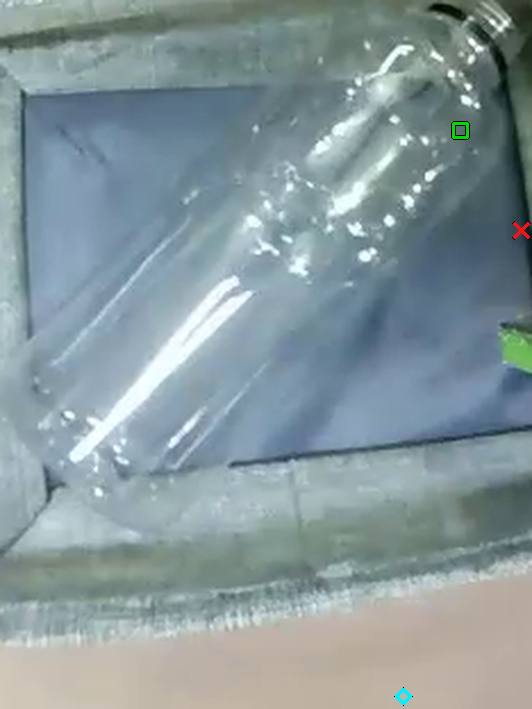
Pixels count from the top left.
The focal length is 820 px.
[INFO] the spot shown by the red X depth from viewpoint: 35cm
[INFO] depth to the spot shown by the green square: 33cm
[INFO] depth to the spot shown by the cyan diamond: 36cm
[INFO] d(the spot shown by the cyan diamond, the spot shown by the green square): 26cm
